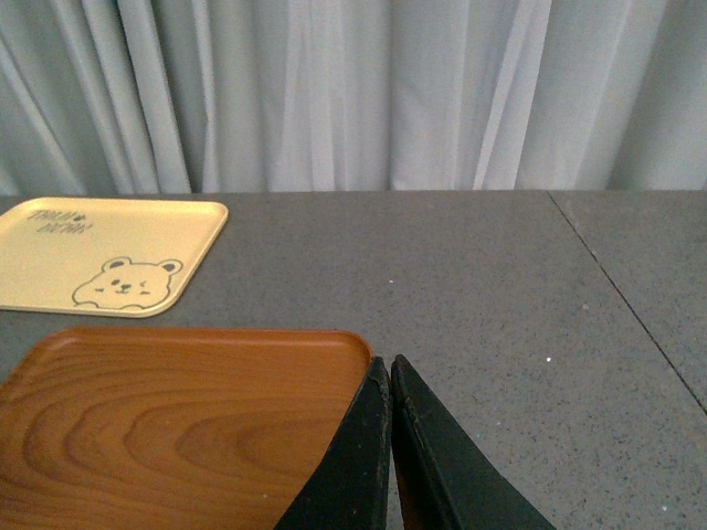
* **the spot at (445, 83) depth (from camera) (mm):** 535
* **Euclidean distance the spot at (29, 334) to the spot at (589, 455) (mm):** 503
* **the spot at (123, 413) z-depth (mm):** 346
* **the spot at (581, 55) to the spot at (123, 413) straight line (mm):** 611
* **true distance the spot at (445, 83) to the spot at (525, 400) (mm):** 381
